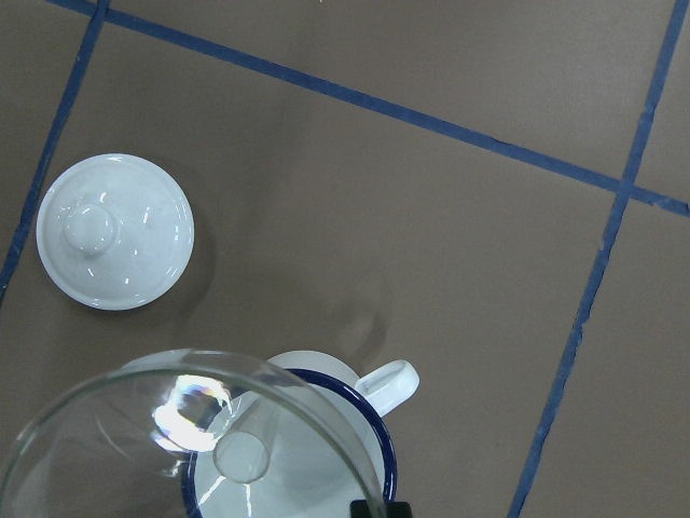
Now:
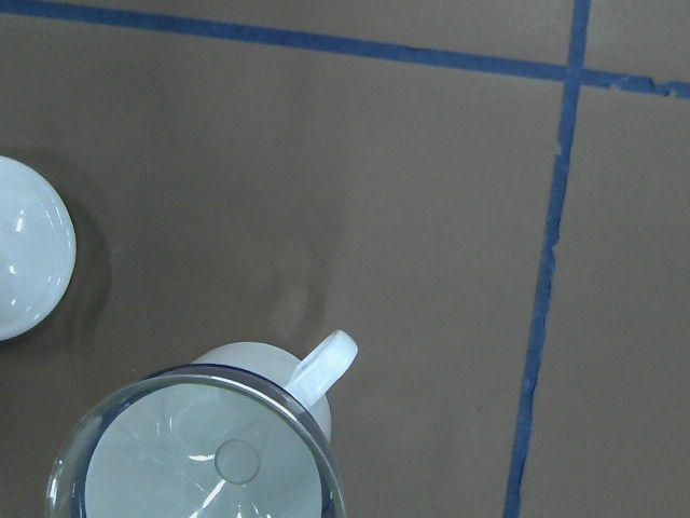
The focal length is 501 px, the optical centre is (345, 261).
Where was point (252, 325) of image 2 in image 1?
[323, 339]
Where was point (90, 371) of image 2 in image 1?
[181, 350]
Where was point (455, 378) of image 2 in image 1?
[481, 417]
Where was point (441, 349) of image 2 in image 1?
[474, 390]
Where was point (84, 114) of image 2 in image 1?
[221, 139]
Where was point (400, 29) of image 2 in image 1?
[491, 122]
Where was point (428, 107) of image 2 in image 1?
[502, 190]
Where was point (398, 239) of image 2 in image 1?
[456, 292]
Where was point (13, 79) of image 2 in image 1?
[169, 98]
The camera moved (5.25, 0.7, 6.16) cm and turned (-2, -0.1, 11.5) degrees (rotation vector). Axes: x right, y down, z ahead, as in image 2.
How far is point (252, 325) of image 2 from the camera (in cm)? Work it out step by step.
Match in image 1: (323, 339)
Lens distortion: small
Without the rotation = (323, 339) rotated by (2, 0.1, -11.5) degrees = (338, 324)
Shift in x = 338 - 252 = 86 px
Pixels from centre = 338 - 345 = -7 px
Depth = (focal length * move right - pixels from centre * move ahead) / shift = (501 * 5.25 - (-7) * 6.16) / 86 = (2630.25 - (-43.12)) / 86 = 2673.37 / 86 = 31.1 cm
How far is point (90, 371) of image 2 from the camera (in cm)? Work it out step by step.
Match in image 1: (181, 350)
Lens distortion: small
Without the rotation = (181, 350) rotated by (2, 0.1, -11.5) degrees = (202, 363)
Shift in x = 202 - 90 = 112 px
Pixels from centre = 202 - 345 = -143 px
Depth = (focal length * move right - pixels from centre * move ahead) / shift = (501 * 5.25 - (-143) * 6.16) / 112 = (2630.25 - (-880.88)) / 112 = 3511.13 / 112 = 31.3 cm
